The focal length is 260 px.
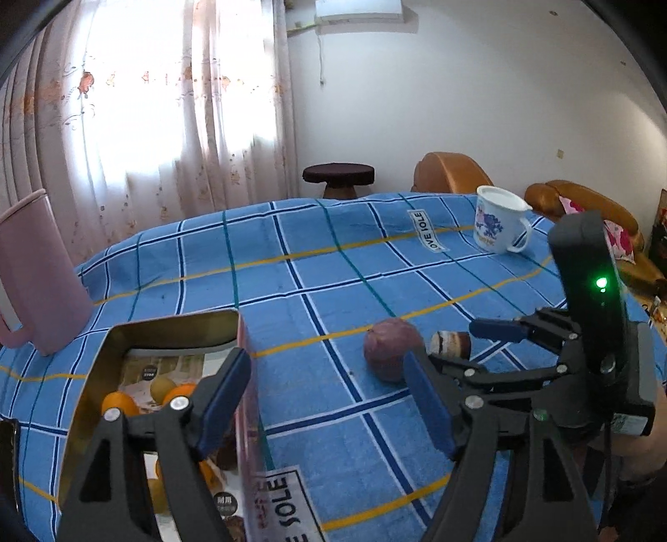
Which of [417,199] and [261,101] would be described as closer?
[417,199]

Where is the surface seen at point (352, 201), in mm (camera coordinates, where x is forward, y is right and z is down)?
(396, 42, -136)

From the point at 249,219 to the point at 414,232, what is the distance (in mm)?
261

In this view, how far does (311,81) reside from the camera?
1.86m

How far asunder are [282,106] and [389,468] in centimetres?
242.5

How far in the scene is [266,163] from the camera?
184.8 cm

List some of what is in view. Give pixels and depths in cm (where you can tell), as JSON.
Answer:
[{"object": "tin box", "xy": [167, 334], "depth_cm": 20.6}, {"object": "orange sofa", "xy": [584, 209]}, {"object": "dark stool", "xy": [338, 175], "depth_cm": 185.5}]

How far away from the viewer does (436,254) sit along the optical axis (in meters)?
0.36

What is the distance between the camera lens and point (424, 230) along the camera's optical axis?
39.6cm

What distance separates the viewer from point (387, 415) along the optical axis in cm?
16.7

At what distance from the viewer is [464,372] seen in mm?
137

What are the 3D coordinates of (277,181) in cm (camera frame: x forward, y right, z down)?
(198.6, -41.1, -86.8)

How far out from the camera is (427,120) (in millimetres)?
1868

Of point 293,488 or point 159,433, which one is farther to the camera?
point 293,488

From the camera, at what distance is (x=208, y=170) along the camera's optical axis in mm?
1196

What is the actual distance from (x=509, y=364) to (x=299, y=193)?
96.46 inches

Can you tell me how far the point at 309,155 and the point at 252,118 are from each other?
816mm

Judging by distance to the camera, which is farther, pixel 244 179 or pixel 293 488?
pixel 244 179
